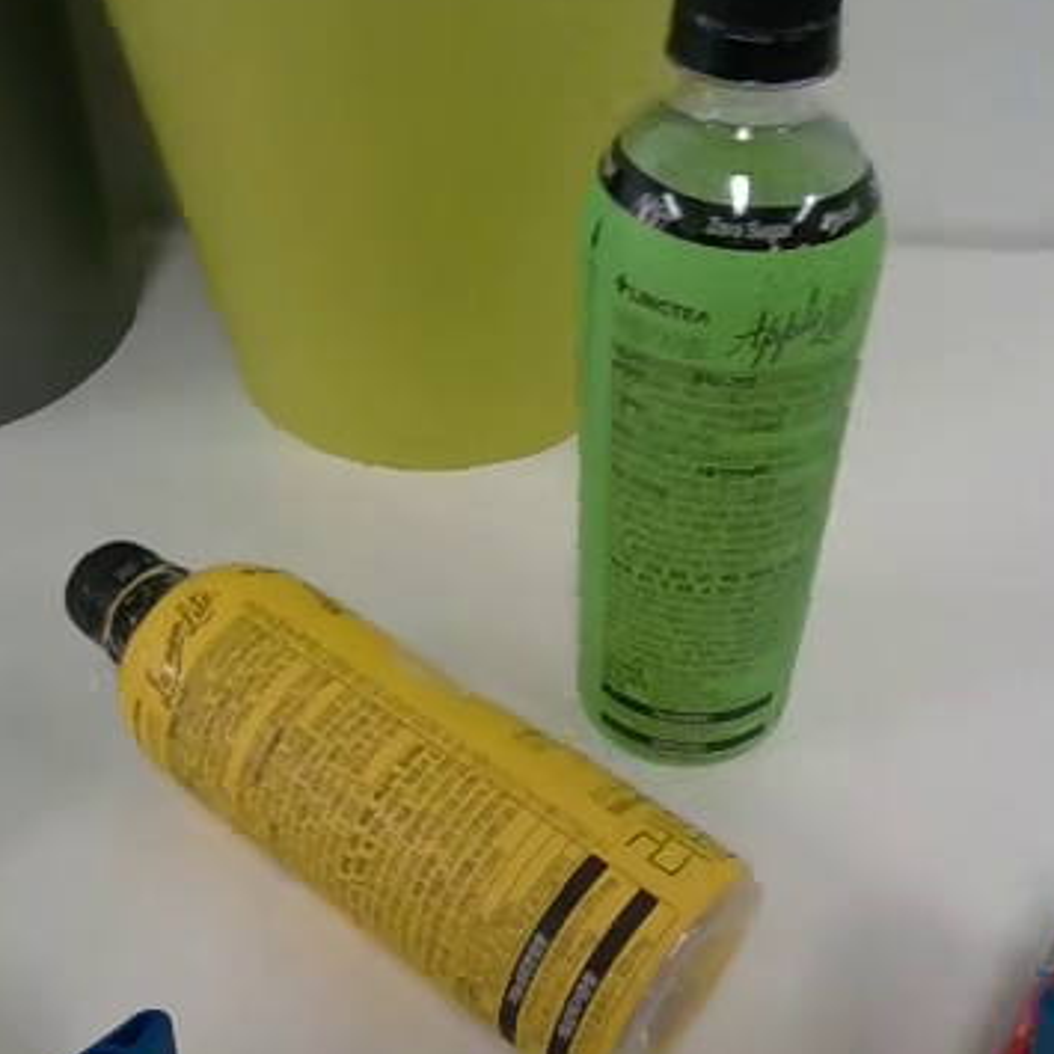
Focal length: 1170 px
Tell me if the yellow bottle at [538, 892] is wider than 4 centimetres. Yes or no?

Yes.

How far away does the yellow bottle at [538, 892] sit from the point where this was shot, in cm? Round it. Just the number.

24

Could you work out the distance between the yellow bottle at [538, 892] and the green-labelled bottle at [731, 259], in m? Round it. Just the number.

0.13

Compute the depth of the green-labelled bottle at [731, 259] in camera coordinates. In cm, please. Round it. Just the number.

22

